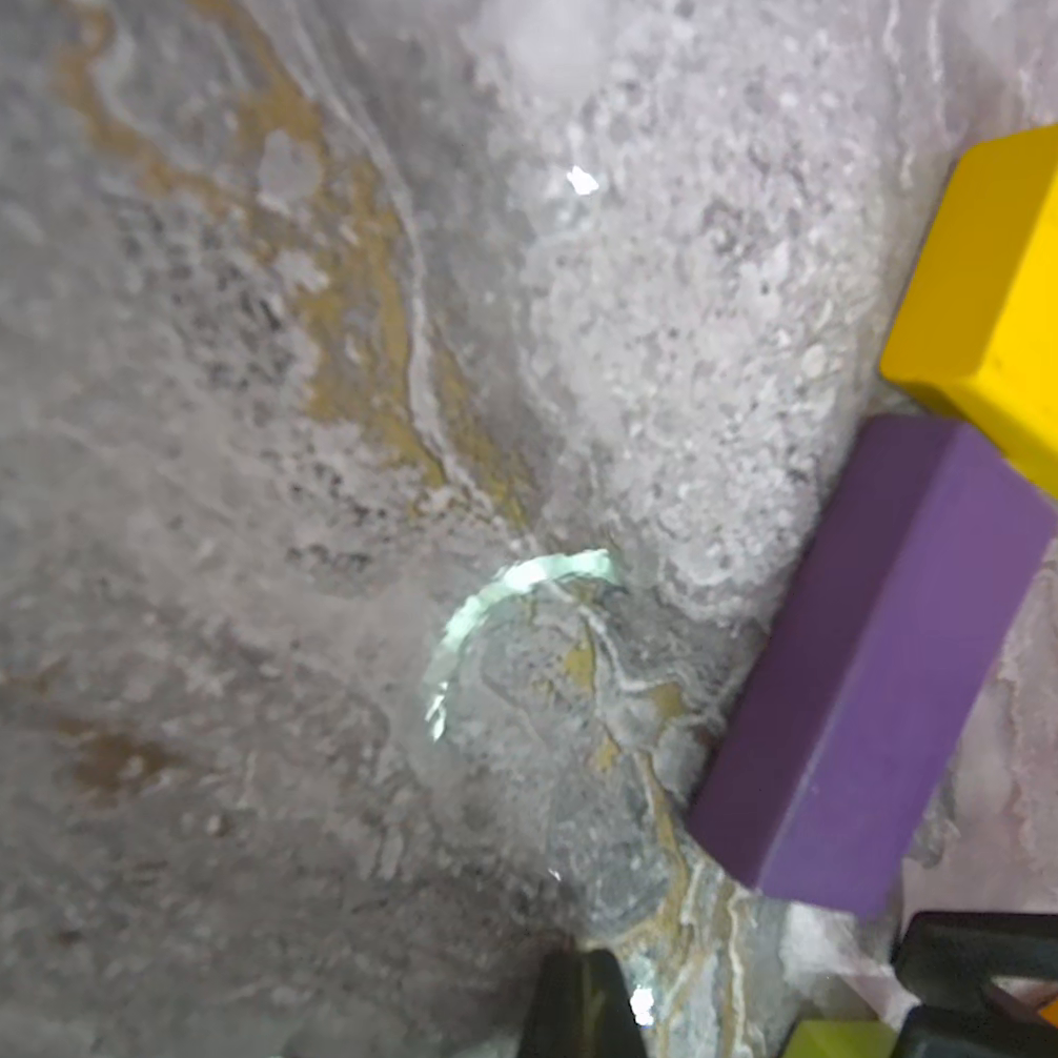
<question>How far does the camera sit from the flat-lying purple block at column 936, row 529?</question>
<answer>8.7 centimetres from the camera.</answer>
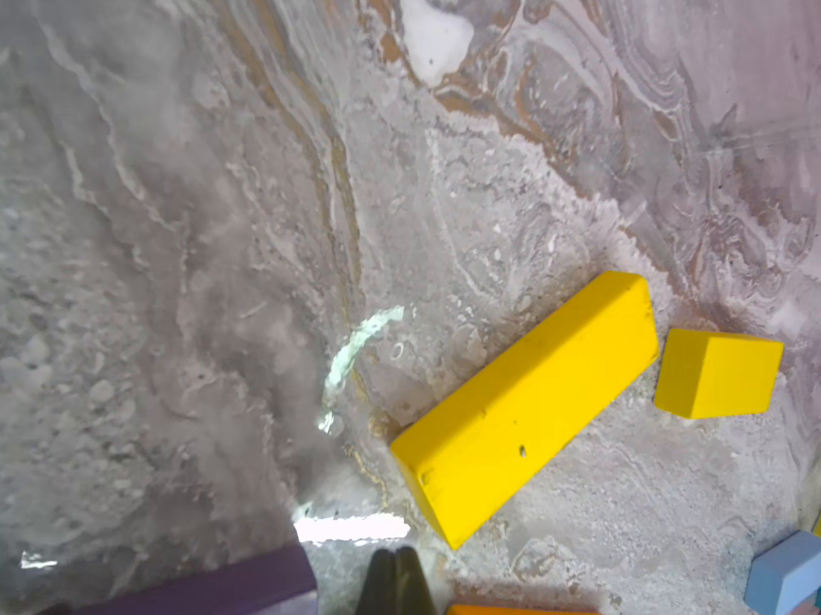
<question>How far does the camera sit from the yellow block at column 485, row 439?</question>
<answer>11.1 centimetres from the camera.</answer>
